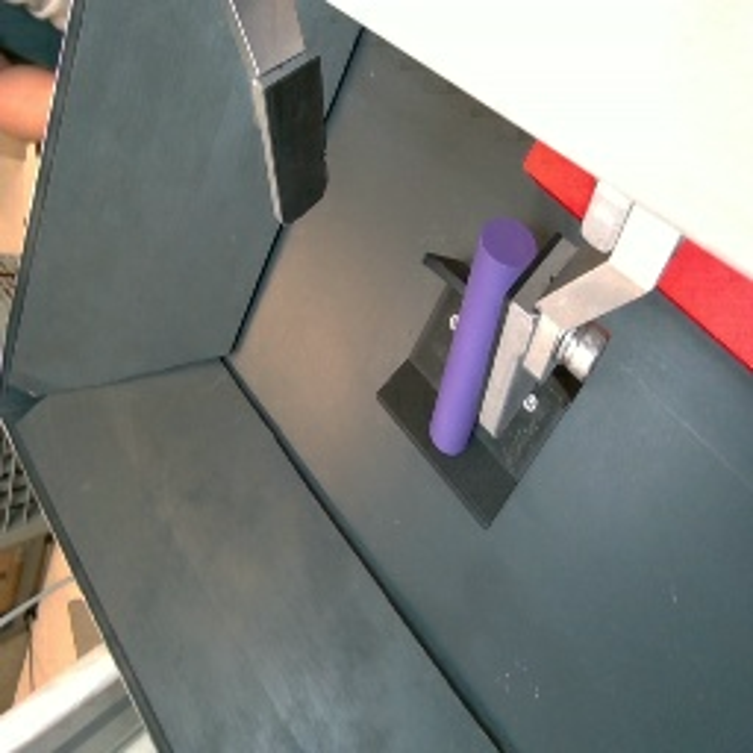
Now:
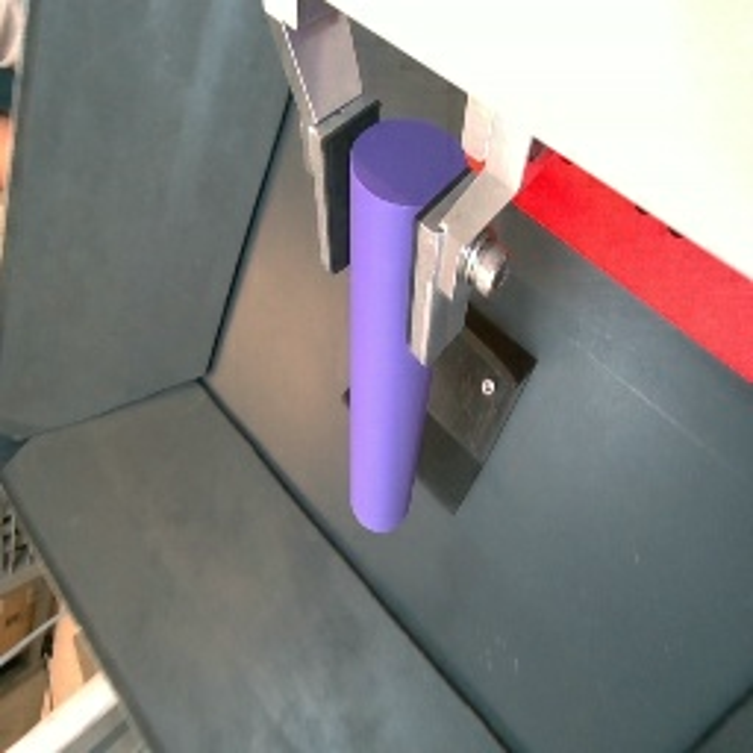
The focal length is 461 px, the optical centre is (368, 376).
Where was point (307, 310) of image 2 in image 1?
[342, 301]
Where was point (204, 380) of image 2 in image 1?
[227, 360]
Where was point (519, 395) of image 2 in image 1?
[562, 416]
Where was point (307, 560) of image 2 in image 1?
[323, 557]
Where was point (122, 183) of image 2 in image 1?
[163, 147]
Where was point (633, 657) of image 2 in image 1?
[663, 701]
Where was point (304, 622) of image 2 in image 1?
[317, 620]
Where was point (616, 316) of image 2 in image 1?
[672, 346]
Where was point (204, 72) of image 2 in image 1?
hidden
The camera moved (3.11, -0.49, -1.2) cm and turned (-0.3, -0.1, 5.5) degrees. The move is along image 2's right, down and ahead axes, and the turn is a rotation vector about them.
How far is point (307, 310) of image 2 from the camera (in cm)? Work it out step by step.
Match in image 1: (342, 301)
Lens distortion: small, but non-square pixels can throw off triangulation
Estimated depth ≈ 45.1 cm
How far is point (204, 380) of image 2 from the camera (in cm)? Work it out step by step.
Match in image 1: (227, 360)
Lens distortion: small
Corrected for the turn = (227, 360) rotated by (0.3, 0.1, -5.5) degrees = (227, 371)
Shift in x = 227 - 204 = 23 px
Pixels from centre = 227 - 368 = -141 px
Depth = (focal length × move right - pixels from centre × move ahead) / shift = (461 × 3.11 - (-141) × (-1.2)) / 23 = (1433.71 - 169.2) / 23 = 1264.51 / 23 = 55.0 cm
